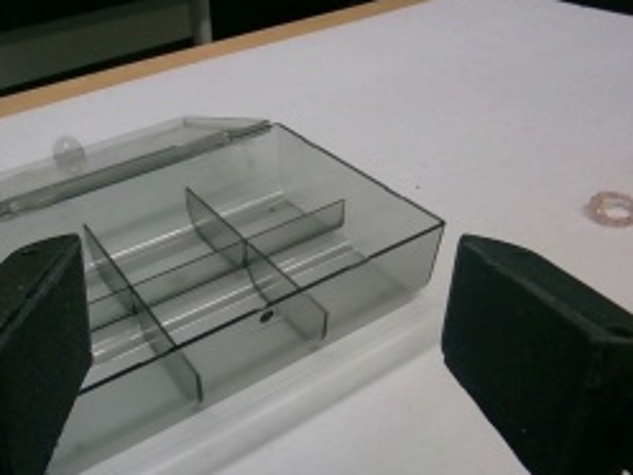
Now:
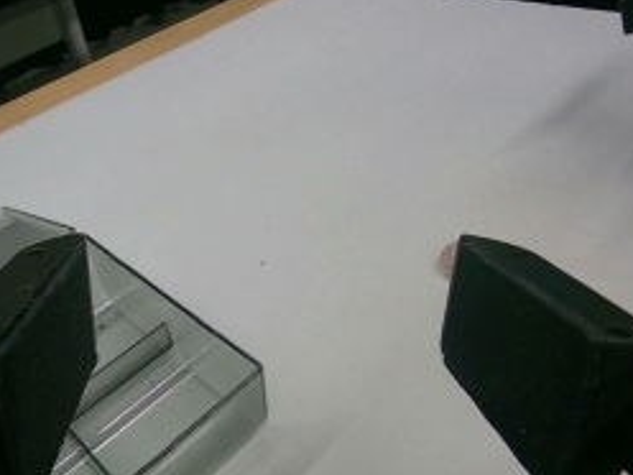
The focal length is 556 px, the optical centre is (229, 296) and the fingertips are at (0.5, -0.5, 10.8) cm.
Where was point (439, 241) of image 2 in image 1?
[587, 193]
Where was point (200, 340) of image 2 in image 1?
[375, 213]
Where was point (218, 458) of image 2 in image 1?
[376, 309]
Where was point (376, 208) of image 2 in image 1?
[527, 162]
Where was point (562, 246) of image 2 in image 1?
out of view
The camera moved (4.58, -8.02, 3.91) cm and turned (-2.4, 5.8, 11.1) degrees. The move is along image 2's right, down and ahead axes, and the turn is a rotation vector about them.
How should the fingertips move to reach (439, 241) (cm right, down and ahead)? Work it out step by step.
Same point in image 1: (587, 193)
Lens distortion: small
Corrected for the turn = (587, 193) rotated by (2.4, -5.8, -11.1) degrees = (489, 116)
Parallax in y = 116 - 241 = -125 px
Pixels from centre = 116 - 296 = -180 px
Depth = (focal length * move down - pixels from centre * move ahead) / parallax = (556 * (-8.02) - (-180) * 3.91) / (-125) = (-4459.12 - (-703.8)) / (-125) = -3755.32 / (-125) = 30.0 cm
Right of the camera = (x - centre x) * depth / focal length = (439 - 229) * 30.0 / 556 = 11.3 cm
Down from the camera = (y - centre y) * depth / focal length = (241 - 296) * 30.0 / 556 = -3.0 cm
Offset = (right, down, depth) - fingertips = (11.3, -3.0, 30.0) - (0.5, -0.5, 10.8) = (10.8, -2.5, 19.2) cm
If I closed now, would that point be between the fingertips? no
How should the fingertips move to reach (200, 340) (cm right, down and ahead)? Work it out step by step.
Same point in image 1: (375, 213)
Lens distortion: small
Corrected for the turn = (375, 213) rotated by (2.4, -5.8, -11.1) degrees = (297, 170)
Parallax in y = 170 - 340 = -170 px
Pixels from centre = 170 - 296 = -126 px
Depth = (focal length * move down - pixels from centre * move ahead) / parallax = (556 * (-8.02) - (-126) * 3.91) / (-170) = (-4459.12 - (-492.66)) / (-170) = -3966.46 / (-170) = 23.3 cm
Right of the camera = (x - centre x) * depth / focal length = (200 - 229) * 23.3 / 556 = -1.2 cm
Down from the camera = (y - centre y) * depth / focal length = (340 - 296) * 23.3 / 556 = 1.8 cm
Offset = (right, down, depth) - fingertips = (-1.2, 1.8, 23.3) - (0.5, -0.5, 10.8) = (-1.7, 2.3, 12.5) cm
If I closed now, would that point be between the fingertips? no
